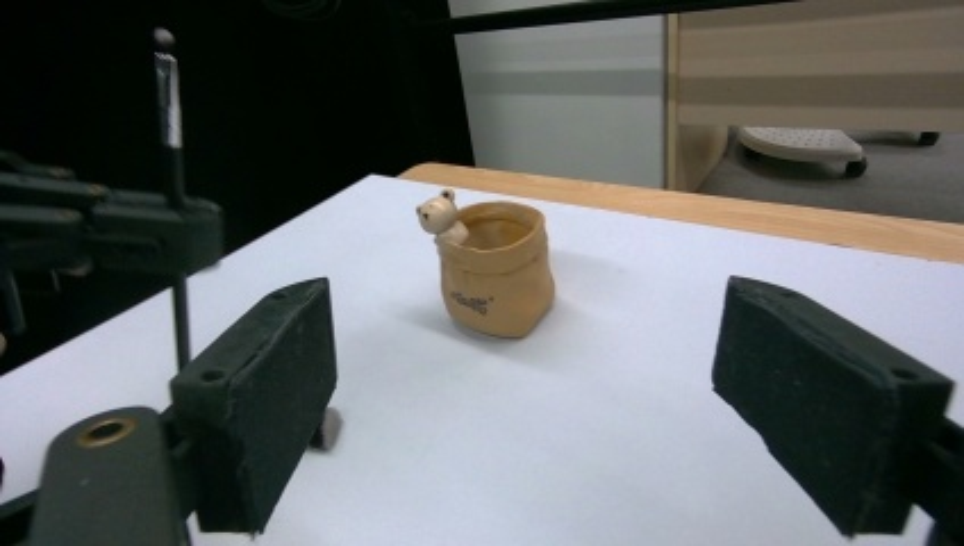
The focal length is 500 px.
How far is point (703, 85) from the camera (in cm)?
135.9
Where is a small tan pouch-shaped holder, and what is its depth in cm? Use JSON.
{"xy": [496, 276], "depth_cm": 32.6}
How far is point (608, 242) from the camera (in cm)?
44.0
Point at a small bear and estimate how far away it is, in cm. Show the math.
Location: (439, 221)
Edge pixels: (433, 198), (449, 241)
Size in the image = sqrt((449 - 433)^2 + (241 - 198)^2) = 46 px
Physical size ≈ 3.0 cm
Distance = focal length * physical size / size in the image = 500 * 3.0 / 46 = 32.6 cm
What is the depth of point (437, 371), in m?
0.343
